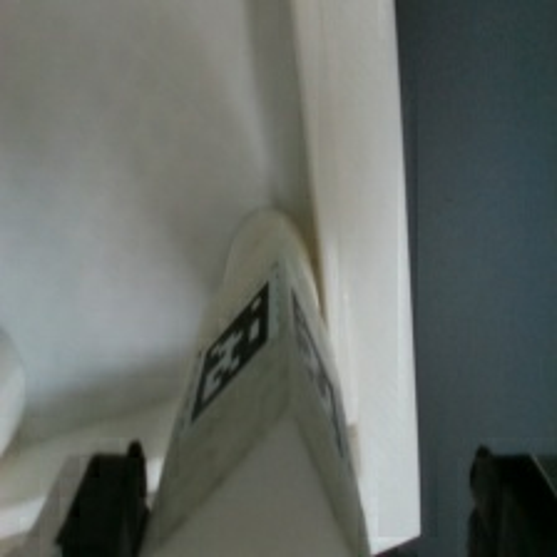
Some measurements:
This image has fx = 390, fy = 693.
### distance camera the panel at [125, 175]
5.8 inches, roughly.

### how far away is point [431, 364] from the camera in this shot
Around 6.5 inches.

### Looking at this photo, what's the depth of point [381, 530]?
Maybe 5.8 inches.

